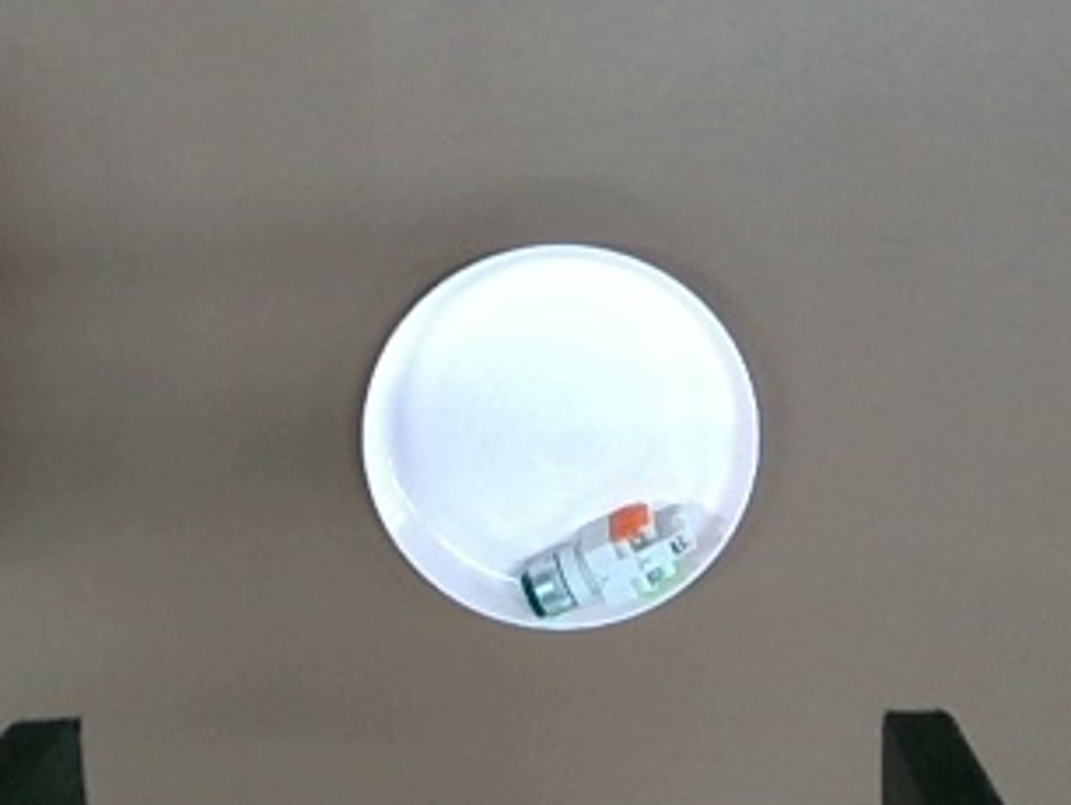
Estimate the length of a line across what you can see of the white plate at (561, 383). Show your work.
Actual size ~ 18.5 cm
Opposite edges: (365, 437), (757, 437)
Apparent size = 757 - 365 = 392 px
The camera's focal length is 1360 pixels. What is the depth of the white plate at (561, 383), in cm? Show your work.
Distance = focal length * actual size / apparent size = 1360 * 18.5 / 392 = 64.2 cm
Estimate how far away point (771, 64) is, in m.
0.628
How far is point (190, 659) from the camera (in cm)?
66.5
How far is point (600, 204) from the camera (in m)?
0.636
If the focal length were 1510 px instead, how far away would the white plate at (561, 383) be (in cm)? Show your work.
Distance = focal length * actual size / apparent size = 1510 * 18.5 / 392 = 71.3 cm
